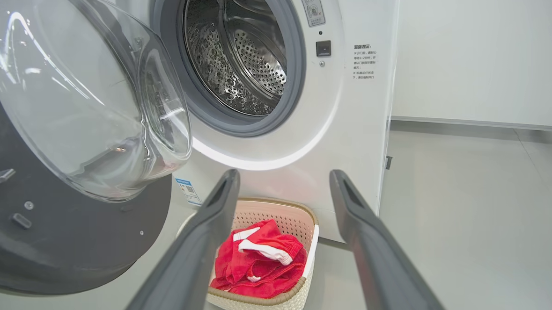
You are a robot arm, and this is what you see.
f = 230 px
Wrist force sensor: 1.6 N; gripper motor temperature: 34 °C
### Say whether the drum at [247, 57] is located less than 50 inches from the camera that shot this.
Yep.

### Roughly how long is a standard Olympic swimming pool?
An Olympic swimming pool is 50 metres long.

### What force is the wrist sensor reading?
The wrist sensor is reading 1.6 N.

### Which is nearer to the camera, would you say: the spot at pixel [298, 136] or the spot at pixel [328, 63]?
The spot at pixel [328, 63].

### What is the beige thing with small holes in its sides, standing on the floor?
A laundry basket.

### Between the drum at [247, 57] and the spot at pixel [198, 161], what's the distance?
14.9 inches.

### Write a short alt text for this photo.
A robot gripper reaches toward a basket of laundry below an open washing machine.

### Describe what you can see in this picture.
A gripper points toward an open front-loading washing machine, with a basket of red and white fabric on the floor in front of it.

